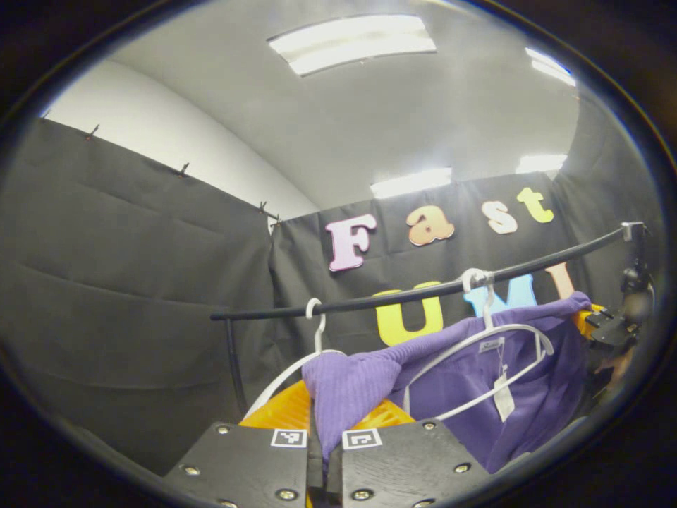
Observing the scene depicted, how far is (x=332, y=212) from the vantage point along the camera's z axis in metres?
1.610

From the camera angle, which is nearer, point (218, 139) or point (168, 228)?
point (168, 228)

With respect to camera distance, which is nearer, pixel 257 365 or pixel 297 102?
pixel 257 365

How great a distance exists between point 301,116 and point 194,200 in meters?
1.552

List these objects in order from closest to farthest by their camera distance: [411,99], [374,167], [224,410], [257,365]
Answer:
[224,410] → [257,365] → [411,99] → [374,167]

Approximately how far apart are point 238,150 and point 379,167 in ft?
5.748

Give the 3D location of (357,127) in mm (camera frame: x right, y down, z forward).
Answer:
(241, -1559, 2093)

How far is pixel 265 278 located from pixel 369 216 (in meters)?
0.862

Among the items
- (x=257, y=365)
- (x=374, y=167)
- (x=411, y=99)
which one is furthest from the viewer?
(x=374, y=167)

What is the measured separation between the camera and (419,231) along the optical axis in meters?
1.313

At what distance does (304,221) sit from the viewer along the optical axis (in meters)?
1.662

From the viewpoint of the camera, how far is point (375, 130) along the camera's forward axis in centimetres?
214.4

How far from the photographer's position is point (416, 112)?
72.05 inches

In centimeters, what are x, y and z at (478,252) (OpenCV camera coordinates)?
(80.4, -1.0, 111.6)

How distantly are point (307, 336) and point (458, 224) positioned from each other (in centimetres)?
117.5

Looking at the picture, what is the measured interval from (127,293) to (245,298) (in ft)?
2.329

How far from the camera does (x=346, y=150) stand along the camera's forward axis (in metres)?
2.452

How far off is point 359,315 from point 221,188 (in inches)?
56.82

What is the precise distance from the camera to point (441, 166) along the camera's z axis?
2.595 metres

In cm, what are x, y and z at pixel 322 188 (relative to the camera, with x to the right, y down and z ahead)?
(-21.9, -108.0, 315.5)

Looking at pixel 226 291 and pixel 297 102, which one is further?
pixel 297 102

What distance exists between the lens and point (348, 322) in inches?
47.97

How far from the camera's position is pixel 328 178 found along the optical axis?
2957 millimetres
